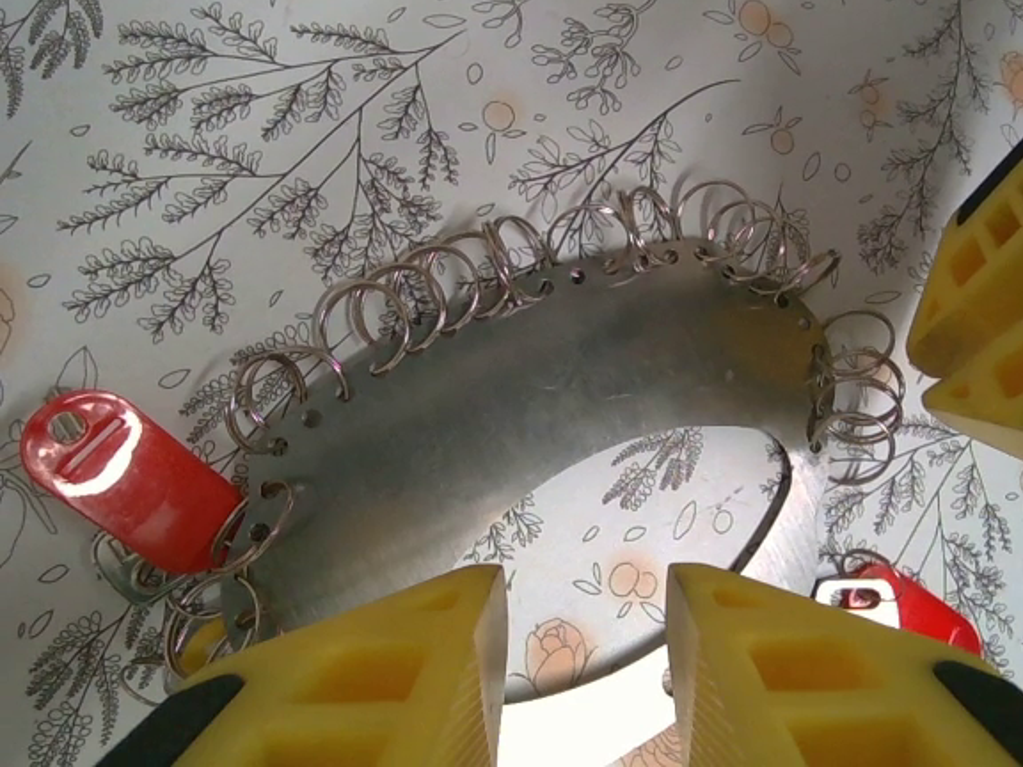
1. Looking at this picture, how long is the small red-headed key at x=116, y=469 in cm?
Somewhere around 4.5 centimetres.
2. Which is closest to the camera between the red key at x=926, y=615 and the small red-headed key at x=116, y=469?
That's the small red-headed key.
